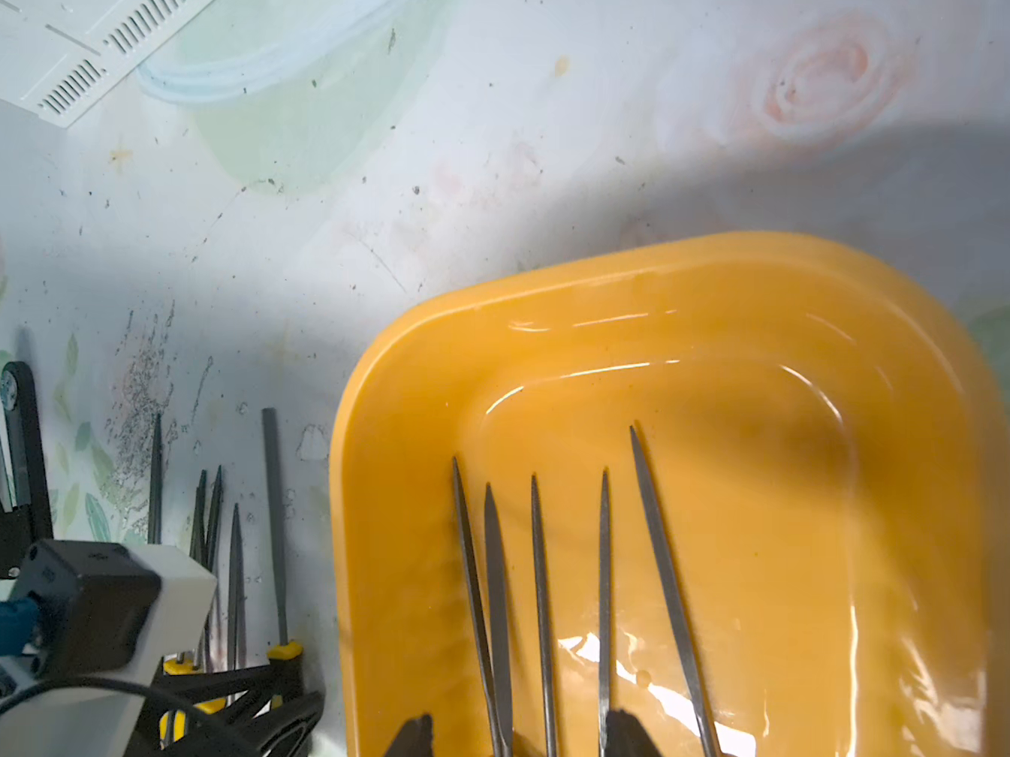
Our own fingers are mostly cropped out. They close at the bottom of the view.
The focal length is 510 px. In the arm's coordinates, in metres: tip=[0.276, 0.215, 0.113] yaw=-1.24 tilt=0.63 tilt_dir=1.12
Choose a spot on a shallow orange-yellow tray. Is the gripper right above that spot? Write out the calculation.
Shallow orange-yellow tray: at (802, 383)
Going straight down, the gripper lands at: (636, 589)
Error right in the image ≈ 0.051 m
Error up in the image ≈ 0.068 m
Image right, in the arm's axes = (cos(yaw), sin(yaw)) = (cos(-1.24), sin(-1.24)) = (0.325, -0.946)
Image up, in the arm's axes = (-sin(yaw), cos(yaw)) = (0.946, 0.325)
Move = error right * image right + error up * image up = 0.051 * (0.325, -0.946) + 0.068 * (0.946, 0.325) = (0.081, -0.026) m
Target = tip + move = (0.276, 0.215) + (0.081, -0.026) = (0.357, 0.189) m
Distance to move = sqrt(0.081^2 + (-0.026)^2) = 0.085 m
Lined up (within 0.02 m)? 0.085 >= 0.02, so no
